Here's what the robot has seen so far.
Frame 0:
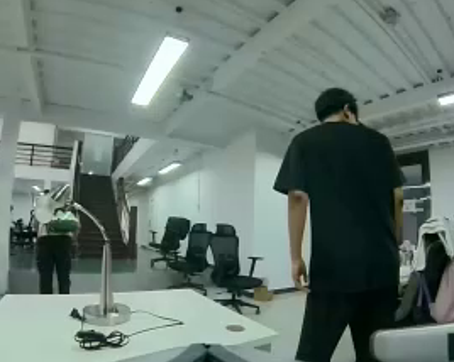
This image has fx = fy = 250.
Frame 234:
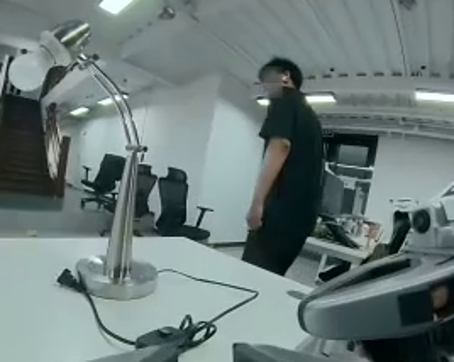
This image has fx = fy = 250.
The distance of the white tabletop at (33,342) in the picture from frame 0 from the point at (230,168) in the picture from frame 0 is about 13 ft.
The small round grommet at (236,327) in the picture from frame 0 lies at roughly 2 ft from the camera.
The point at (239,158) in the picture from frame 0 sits 14 ft from the camera.
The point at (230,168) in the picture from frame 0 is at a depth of 14 ft.
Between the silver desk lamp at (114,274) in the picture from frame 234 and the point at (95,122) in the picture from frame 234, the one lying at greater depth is the point at (95,122) in the picture from frame 234.
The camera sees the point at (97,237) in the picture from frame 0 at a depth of 16 ft.
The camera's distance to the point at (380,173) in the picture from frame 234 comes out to 14 ft.
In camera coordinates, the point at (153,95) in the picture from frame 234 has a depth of 15 ft.
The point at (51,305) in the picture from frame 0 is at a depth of 2 ft.
